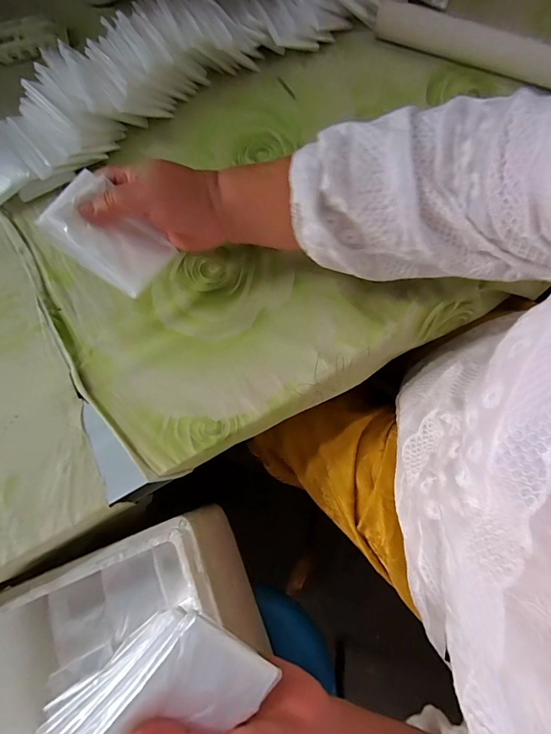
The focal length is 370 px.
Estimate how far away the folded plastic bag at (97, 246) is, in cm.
32.5
